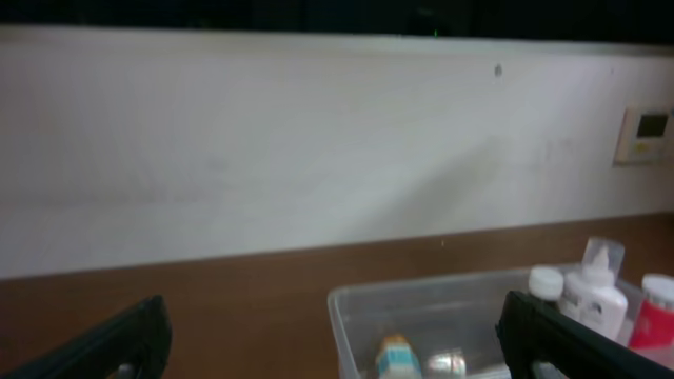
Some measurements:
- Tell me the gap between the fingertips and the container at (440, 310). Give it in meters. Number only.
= 0.307
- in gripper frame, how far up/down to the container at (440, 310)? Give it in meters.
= down by 0.204
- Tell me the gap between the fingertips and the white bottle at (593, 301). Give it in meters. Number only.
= 0.369
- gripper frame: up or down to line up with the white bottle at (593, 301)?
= down
